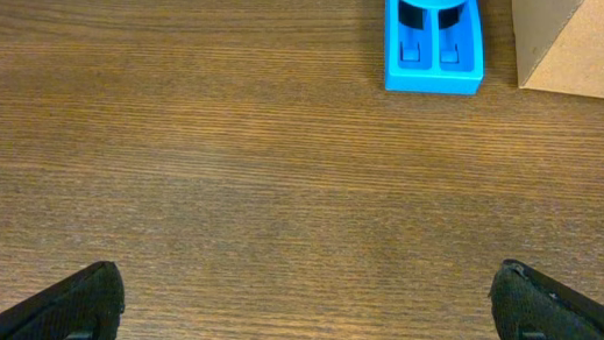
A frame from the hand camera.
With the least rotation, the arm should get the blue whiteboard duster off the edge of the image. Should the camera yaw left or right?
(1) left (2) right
1
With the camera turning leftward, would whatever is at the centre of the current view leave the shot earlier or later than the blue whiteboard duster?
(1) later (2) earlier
1
